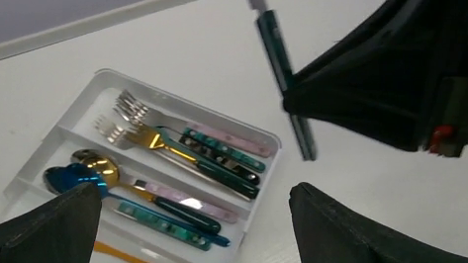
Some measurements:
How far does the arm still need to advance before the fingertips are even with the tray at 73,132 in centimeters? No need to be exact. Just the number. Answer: 23
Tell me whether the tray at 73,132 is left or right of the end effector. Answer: left
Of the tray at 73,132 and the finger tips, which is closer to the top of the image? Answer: the tray at 73,132
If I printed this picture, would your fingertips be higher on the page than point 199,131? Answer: no
